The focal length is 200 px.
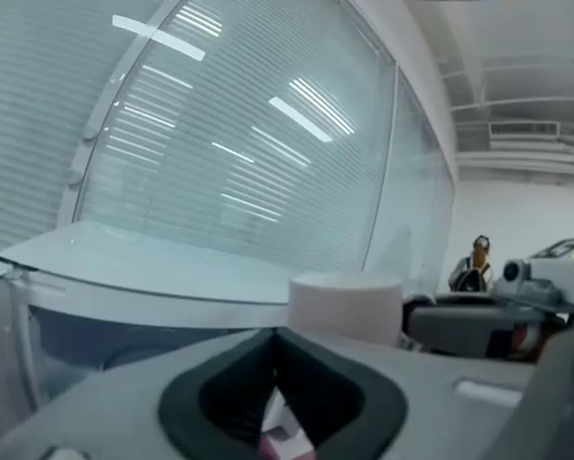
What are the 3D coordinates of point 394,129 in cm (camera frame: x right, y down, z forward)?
(74.1, -67.2, 122.8)

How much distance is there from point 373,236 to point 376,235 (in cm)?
3.3

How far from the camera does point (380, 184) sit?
114.5 cm

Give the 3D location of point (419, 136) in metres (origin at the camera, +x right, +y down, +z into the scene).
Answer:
(1.171, -0.811, 1.552)

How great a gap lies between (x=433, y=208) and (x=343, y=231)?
1.695m

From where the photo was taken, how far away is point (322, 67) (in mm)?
776

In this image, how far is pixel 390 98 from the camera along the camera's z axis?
117.3 cm

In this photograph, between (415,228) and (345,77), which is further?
(415,228)

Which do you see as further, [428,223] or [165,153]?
[428,223]

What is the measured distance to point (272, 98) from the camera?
2.109 feet

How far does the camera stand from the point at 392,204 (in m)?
1.280

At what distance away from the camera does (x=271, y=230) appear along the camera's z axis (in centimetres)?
70.5

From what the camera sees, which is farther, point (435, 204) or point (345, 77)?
point (435, 204)

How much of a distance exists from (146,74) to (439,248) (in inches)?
125.48

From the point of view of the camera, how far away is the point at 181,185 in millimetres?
499

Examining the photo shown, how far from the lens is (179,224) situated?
0.507 m

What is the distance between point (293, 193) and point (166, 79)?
1.809 feet

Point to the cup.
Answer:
[346,306]
